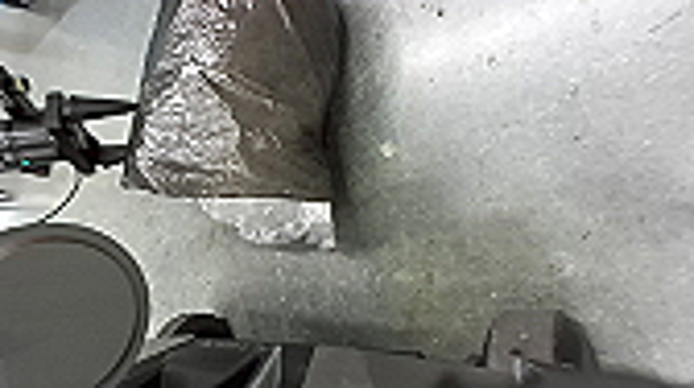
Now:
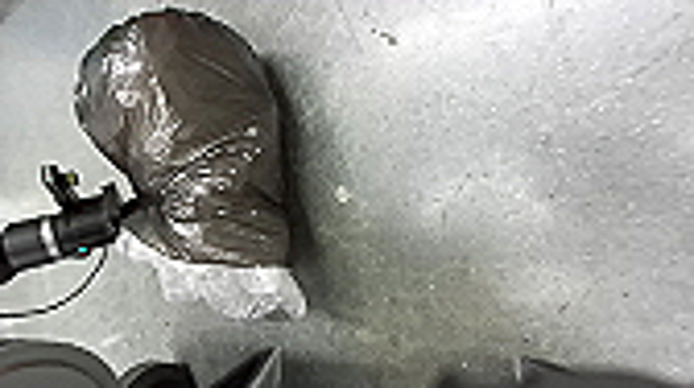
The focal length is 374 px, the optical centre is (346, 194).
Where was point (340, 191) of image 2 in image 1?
[385, 147]
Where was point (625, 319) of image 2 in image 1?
[641, 241]
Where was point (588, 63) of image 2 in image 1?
[613, 24]
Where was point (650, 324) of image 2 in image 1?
[662, 243]
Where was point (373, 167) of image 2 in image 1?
[418, 123]
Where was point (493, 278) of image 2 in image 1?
[524, 214]
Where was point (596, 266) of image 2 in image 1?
[616, 196]
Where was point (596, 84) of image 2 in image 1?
[620, 39]
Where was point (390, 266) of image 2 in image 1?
[429, 211]
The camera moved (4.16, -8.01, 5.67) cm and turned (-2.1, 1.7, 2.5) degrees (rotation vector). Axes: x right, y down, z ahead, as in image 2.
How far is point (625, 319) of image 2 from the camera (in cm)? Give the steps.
Match in image 1: (641, 241)
Lens distortion: small
Corrected for the turn = (641, 241) rotated by (2.1, -1.7, -2.5) degrees = (624, 214)
Shift in y = 214 − 319 = -105 px
Pixels from centre = 214 − 194 = 20 px
Depth = (focal length × move down − pixels from centre × move ahead) ÷ shift = (374 × (-8.01) − 20 × 5.67) ÷ (-105) = (-2995.74 − 113.4) ÷ (-105) = -3109.14 ÷ (-105) = 29.6 cm
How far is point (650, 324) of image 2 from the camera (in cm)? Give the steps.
Match in image 1: (662, 243)
Lens distortion: small
Corrected for the turn = (662, 243) rotated by (2.1, -1.7, -2.5) degrees = (644, 215)
Shift in y = 215 − 324 = -109 px
Pixels from centre = 215 − 194 = 21 px
Depth = (focal length × move down − pixels from centre × move ahead) ÷ shift = (374 × (-8.01) − 21 × 5.67) ÷ (-109) = (-2995.74 − 119.07) ÷ (-109) = -3114.81 ÷ (-109) = 28.6 cm
